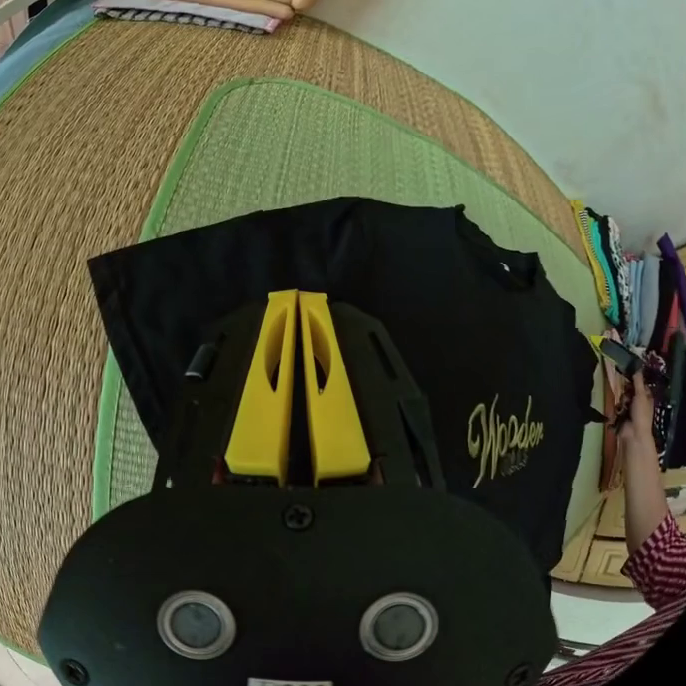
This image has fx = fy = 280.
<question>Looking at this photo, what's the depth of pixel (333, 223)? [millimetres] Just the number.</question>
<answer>236</answer>
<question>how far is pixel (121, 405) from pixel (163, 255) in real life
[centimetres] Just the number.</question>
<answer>10.9</answer>
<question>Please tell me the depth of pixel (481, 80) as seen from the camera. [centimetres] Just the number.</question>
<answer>40.9</answer>
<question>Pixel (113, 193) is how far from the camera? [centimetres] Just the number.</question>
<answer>14.9</answer>
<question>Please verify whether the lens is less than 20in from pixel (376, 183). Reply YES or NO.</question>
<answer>YES</answer>
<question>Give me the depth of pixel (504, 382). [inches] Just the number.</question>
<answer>13.2</answer>
